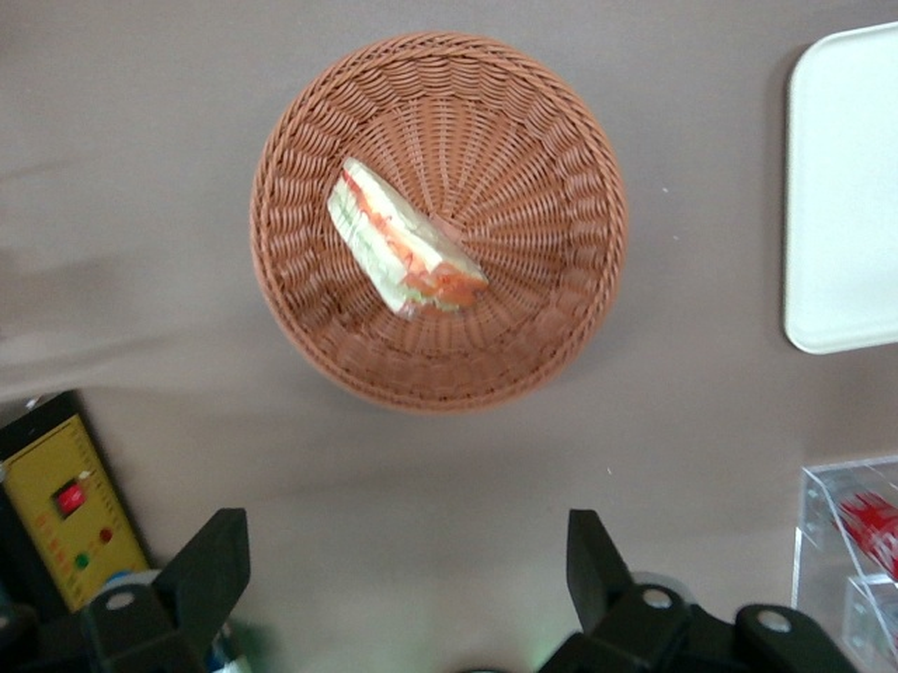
Prompt: width of the basket at (456, 118)?
Response: 0.290 meters.

Prompt: Please tell me the depth of the basket at (456, 118) as seen from the camera.
Response: 0.438 meters.

